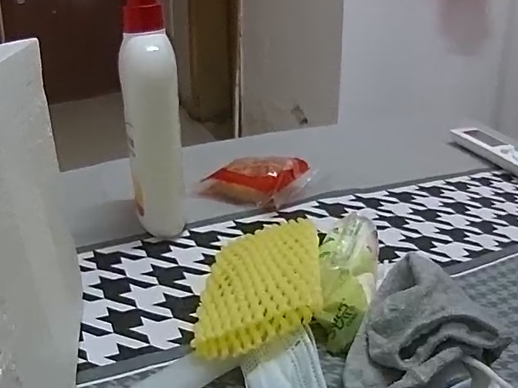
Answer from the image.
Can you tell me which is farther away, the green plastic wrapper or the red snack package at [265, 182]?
The red snack package.
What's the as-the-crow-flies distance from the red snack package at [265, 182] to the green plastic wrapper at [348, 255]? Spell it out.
Fourteen centimetres.
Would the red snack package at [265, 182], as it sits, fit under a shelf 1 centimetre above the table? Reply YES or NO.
NO.
